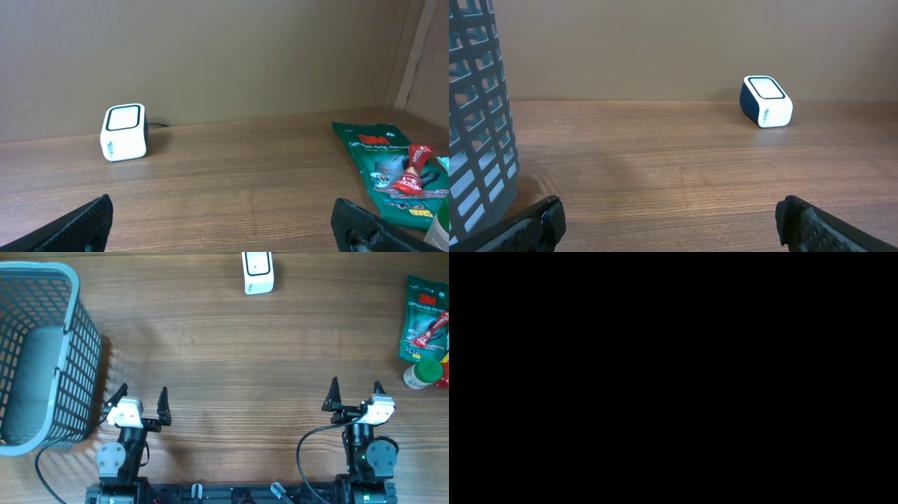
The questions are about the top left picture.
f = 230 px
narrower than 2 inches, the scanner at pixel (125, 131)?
no
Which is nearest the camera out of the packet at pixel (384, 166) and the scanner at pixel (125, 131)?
The packet, I think.
